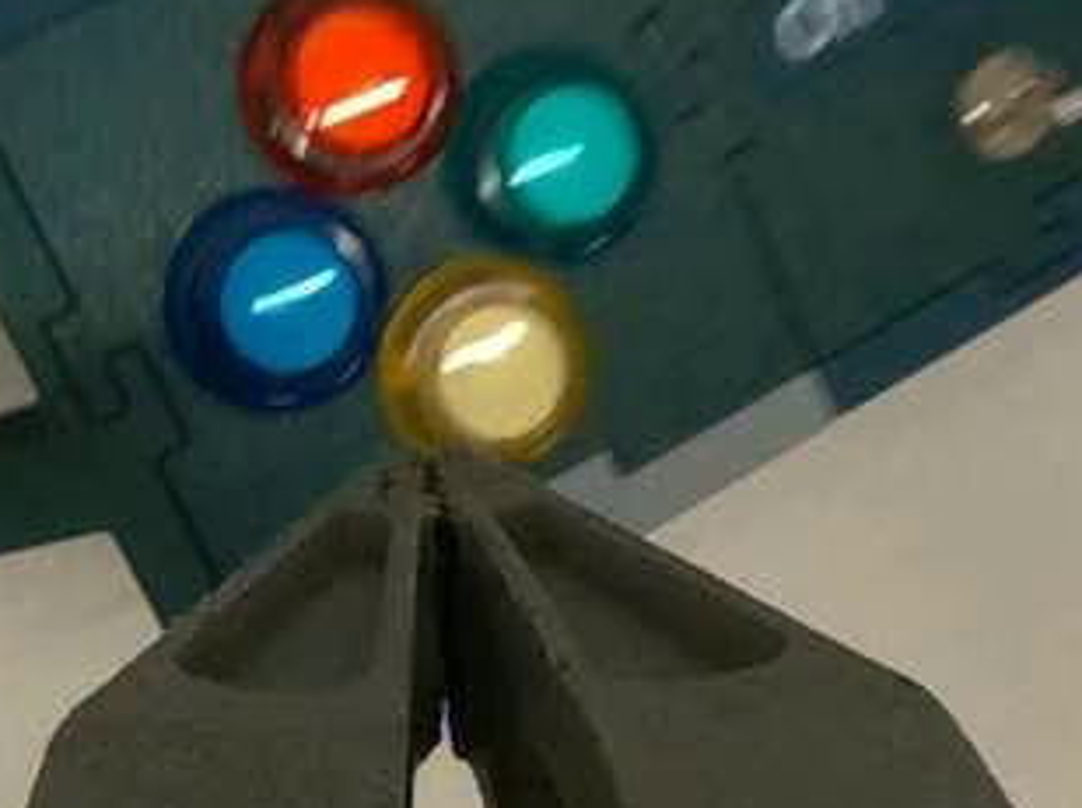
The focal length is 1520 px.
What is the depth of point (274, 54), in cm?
21.7
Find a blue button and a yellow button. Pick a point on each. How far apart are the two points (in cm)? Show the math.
Blue button: at (278, 299), depth: about 21.4 cm
Yellow button: at (481, 358), depth: about 22.3 cm
Gap in the image plane: about 3.1 cm
Depth gap = 22.3 - 21.4 = 0.9 cm
Straight-line distance = sqrt(gap in the image plane^2 + depth gap^2) = sqrt(3.1^2 + 0.9^2) = 3.2 cm
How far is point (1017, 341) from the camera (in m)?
0.351
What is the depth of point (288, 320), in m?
0.214
